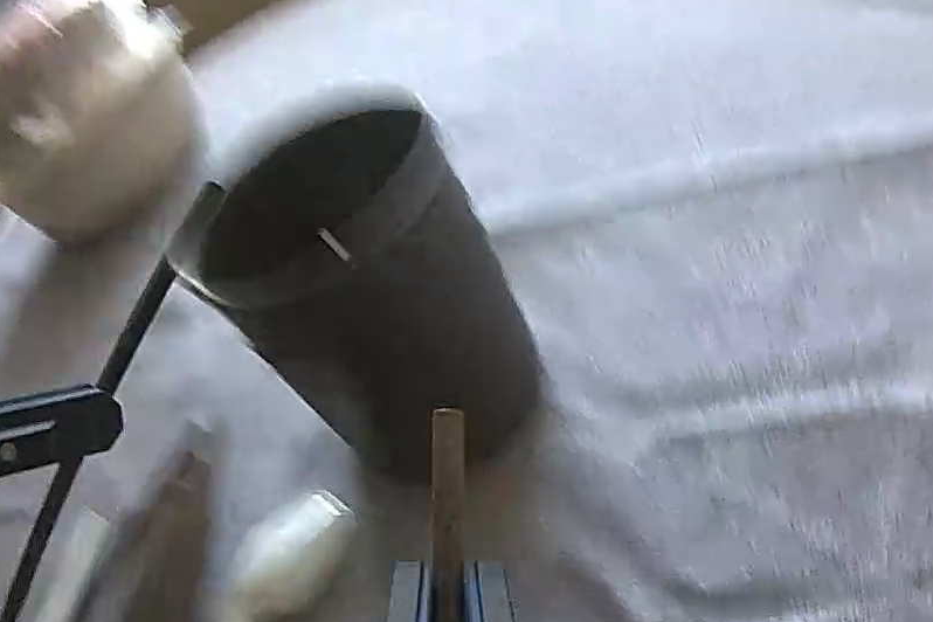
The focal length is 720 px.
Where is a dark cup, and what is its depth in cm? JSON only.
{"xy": [345, 251], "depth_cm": 16.8}
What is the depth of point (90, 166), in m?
0.401
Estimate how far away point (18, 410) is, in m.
0.181
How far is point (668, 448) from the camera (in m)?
0.215
